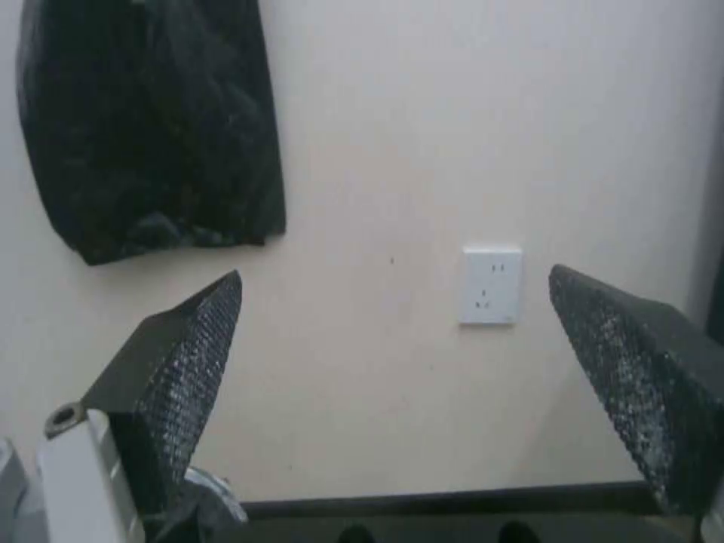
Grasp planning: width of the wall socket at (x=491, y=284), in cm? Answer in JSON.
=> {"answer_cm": 10.2}
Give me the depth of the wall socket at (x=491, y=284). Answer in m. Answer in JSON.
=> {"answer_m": 0.581}
